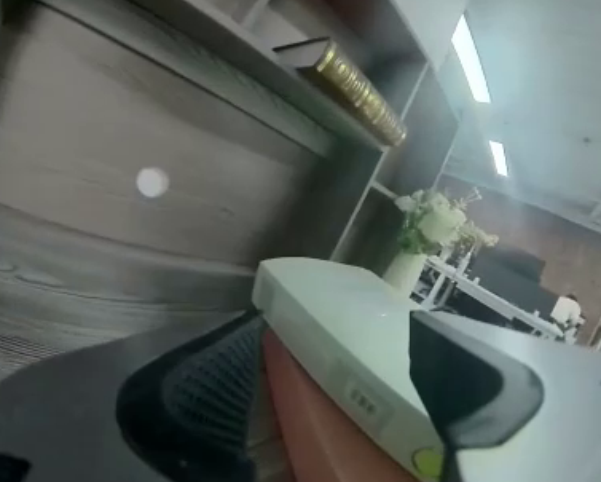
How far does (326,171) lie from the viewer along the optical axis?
493mm

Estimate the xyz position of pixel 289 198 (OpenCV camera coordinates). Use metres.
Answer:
(-0.024, -0.087, 0.496)

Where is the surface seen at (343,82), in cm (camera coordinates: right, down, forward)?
(4.8, -19.0, 24.6)

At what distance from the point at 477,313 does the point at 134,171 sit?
2941 mm

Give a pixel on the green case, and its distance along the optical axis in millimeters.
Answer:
[333,326], 207 millimeters

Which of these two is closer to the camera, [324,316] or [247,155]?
[324,316]

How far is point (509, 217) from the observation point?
384.8 cm

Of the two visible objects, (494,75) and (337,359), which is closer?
(337,359)

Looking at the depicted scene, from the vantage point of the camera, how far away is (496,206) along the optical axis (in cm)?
406.0

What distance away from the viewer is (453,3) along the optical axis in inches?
17.74

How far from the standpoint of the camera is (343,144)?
469mm

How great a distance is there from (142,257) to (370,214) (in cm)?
55.2

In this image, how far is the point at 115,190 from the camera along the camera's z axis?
32.3 centimetres

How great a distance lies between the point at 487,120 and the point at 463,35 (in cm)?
212.7

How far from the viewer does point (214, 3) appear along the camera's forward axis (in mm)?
250

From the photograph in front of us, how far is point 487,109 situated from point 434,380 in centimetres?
379.7

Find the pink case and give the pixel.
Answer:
(333, 446)

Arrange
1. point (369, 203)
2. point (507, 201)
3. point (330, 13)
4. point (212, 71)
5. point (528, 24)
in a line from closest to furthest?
point (212, 71) → point (330, 13) → point (369, 203) → point (528, 24) → point (507, 201)

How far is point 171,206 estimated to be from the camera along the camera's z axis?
15.07 inches
